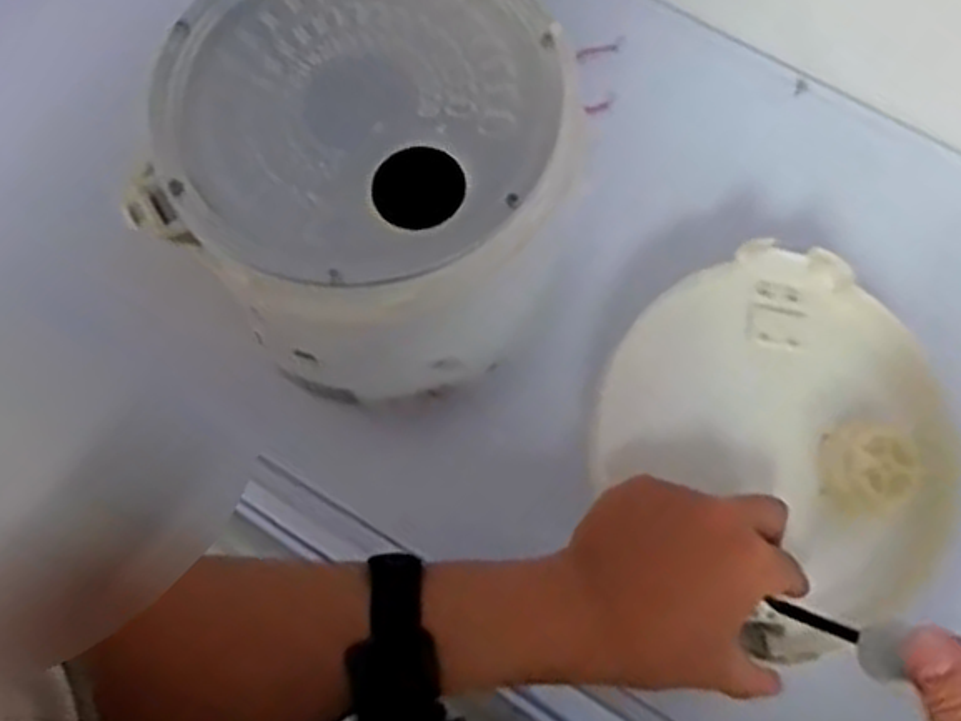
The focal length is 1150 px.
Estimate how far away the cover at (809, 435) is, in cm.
62.6
